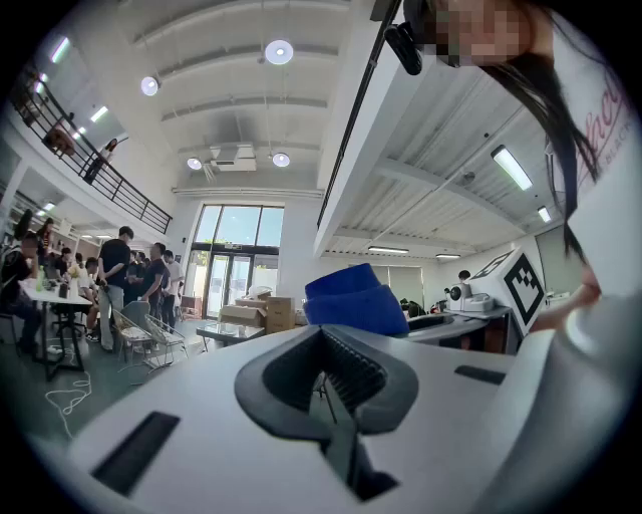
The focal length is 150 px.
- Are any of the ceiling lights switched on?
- Yes, several of the ceiling lights are glowing.
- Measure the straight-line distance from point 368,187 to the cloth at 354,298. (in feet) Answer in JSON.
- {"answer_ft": 7.3}
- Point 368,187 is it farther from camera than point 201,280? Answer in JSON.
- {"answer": false}
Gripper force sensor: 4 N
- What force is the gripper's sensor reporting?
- The gripper's force sensor reports 4 N.
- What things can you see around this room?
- There are people, tables, folding chairs, cardboard boxes, a blue object, a black-and-white square marker, ceiling lights and a balcony with a railing.
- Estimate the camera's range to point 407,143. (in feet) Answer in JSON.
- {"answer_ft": 4.2}
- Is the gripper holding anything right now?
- It doesn't appear to be holding anything; a blue object sits just beyond its dark fingers, but I can't tell whether they touch.
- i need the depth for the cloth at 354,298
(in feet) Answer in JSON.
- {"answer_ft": 0.4}
